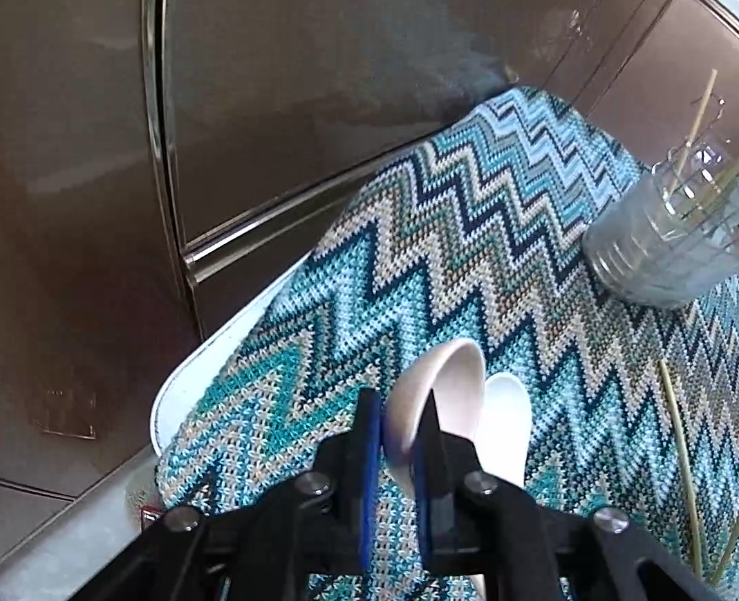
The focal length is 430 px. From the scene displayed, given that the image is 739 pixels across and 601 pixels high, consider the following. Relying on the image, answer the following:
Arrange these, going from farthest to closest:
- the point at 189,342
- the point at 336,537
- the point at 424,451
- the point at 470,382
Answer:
the point at 189,342
the point at 470,382
the point at 424,451
the point at 336,537

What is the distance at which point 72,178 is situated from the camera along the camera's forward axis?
0.157 m

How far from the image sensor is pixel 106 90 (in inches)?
5.41

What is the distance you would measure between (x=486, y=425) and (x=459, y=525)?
0.150 meters

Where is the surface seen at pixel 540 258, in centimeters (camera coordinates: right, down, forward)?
(13.0, -3.2, 30.6)

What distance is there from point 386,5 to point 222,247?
0.664 ft

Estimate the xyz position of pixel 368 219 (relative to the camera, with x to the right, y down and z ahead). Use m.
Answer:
(-0.001, -0.052, 0.268)

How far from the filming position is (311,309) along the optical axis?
23.5 centimetres

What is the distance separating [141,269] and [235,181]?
0.086 meters

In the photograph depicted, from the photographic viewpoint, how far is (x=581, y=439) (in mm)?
238

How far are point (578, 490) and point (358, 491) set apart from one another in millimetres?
204

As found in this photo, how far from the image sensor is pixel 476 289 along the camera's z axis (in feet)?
0.896

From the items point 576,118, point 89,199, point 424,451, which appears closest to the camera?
point 424,451

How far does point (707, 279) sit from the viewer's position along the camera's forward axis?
27.6cm

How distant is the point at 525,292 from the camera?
28.2 centimetres

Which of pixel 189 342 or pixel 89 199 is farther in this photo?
pixel 189 342

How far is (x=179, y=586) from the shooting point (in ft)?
0.175

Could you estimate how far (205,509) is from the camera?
0.170 m

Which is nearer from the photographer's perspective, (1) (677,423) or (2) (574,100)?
(1) (677,423)

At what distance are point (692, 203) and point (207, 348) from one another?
31.9cm

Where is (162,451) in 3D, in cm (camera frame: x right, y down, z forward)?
(-10.4, 7.5, 18.5)

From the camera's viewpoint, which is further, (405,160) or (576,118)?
(576,118)

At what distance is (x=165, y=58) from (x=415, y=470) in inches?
7.26
